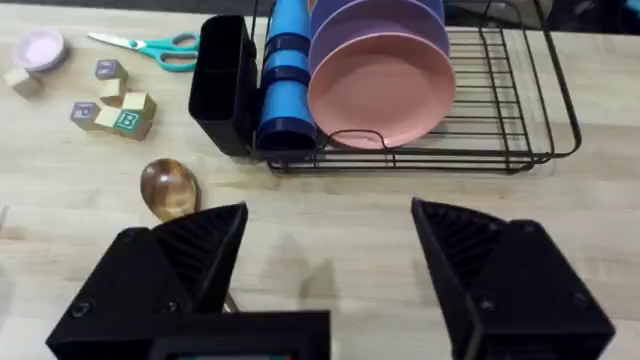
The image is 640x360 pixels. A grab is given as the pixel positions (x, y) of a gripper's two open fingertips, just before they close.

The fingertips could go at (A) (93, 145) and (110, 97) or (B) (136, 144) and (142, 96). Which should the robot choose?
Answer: B

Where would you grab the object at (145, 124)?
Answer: [[115, 140], [158, 100]]

